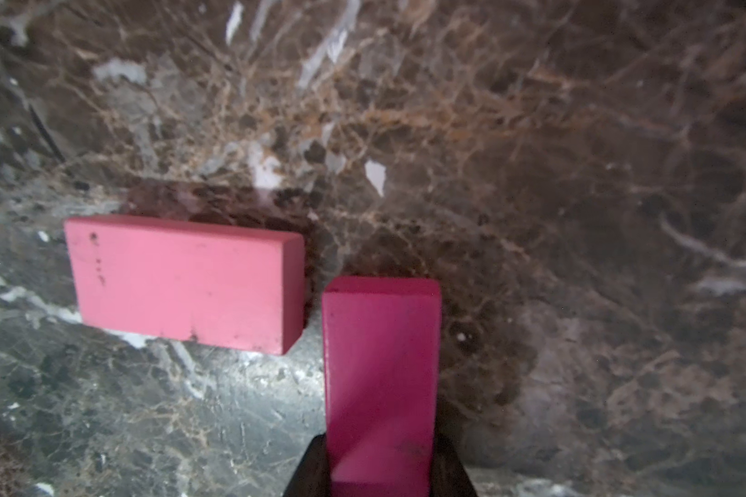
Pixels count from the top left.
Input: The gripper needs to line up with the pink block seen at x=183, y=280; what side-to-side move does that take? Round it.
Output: Left: 5 cm
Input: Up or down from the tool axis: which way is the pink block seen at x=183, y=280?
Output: Up
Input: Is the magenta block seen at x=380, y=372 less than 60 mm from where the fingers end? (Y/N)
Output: Y
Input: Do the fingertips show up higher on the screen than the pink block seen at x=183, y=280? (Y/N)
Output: N
